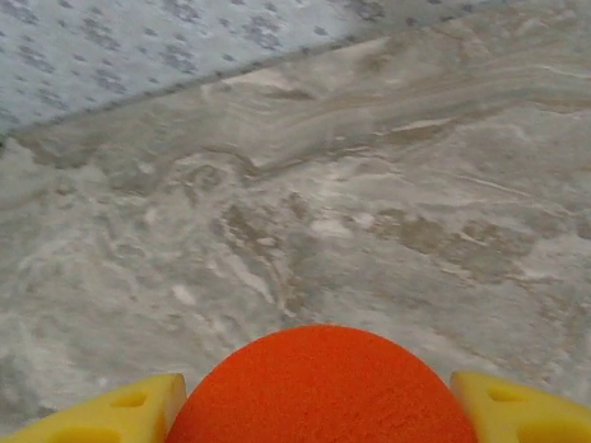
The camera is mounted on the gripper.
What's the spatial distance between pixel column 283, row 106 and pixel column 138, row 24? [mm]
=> 183 mm.
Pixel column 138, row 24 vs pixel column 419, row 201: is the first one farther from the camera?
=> Yes.
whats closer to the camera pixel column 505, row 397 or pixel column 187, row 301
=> Pixel column 505, row 397.
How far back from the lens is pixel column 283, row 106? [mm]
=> 504 mm.
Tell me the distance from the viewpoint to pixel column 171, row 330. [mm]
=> 461 mm.
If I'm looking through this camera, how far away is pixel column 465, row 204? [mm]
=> 367 mm.
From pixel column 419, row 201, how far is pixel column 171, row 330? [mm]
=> 252 mm.
